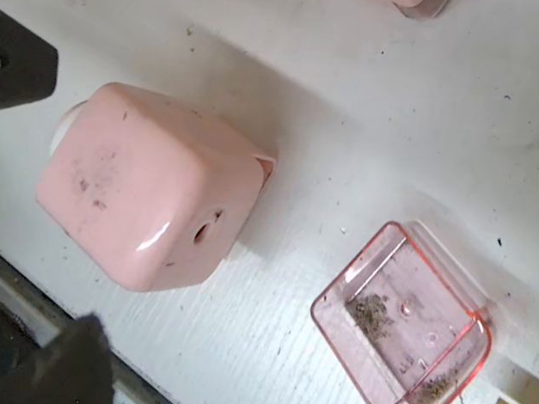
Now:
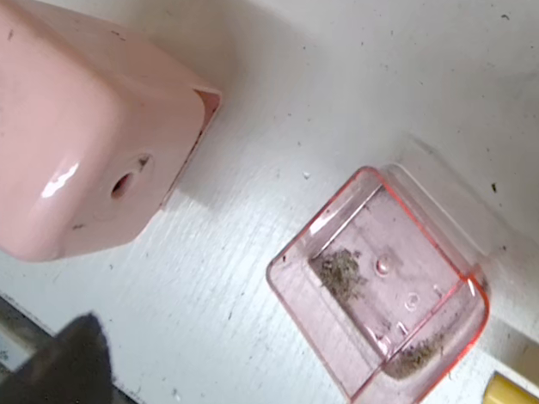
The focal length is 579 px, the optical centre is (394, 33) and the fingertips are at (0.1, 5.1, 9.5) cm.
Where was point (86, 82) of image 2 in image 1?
[179, 151]
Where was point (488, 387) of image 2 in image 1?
out of view
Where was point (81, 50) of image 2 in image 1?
[174, 126]
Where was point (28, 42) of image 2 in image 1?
[138, 121]
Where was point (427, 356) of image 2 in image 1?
[444, 388]
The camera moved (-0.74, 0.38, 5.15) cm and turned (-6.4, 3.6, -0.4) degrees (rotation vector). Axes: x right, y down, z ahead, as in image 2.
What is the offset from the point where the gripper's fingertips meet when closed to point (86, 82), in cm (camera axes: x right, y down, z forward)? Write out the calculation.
Same point in image 1: (179, 151)
Lens distortion: small
Corrected for the turn = (179, 151) rotated by (6.4, -3.6, 0.4) degrees = (140, 85)
Shift in x = 140 - 86 = 54 px
Pixels from centre = 140 - 394 = -254 px
Depth = (focal length * move right - pixels from centre * move ahead) / shift = (579 * (-0.74) - (-254) * 5.15) / 54 = (-428.46 - (-1308.1)) / 54 = 879.64 / 54 = 16.3 cm
Right of the camera = (x - centre x) * depth / focal length = (86 - 394) * 16.3 / 579 = -8.7 cm
Down from the camera = (y - centre y) * depth / focal length = (82 - 33) * 16.3 / 579 = 1.4 cm
Offset = (right, down, depth) - fingertips = (-8.7, 1.4, 16.3) - (0.1, 5.1, 9.5) = (-8.8, -3.7, 6.8) cm
Would the fingertips close on that exact spot? no
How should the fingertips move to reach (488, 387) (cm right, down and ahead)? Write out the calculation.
Same point in image 1: out of view, so can't triangulate
Depth by eye ~ 18.1 cm
Right of the camera ~ 2.9 cm
Down from the camera ~ 10.3 cm
Offset = (right, down, depth) - fingertips = (2.9, 10.3, 18.1) - (0.1, 5.1, 9.5) = (2.8, 5.2, 8.6) cm
Would the fingertips close on that exact spot? no
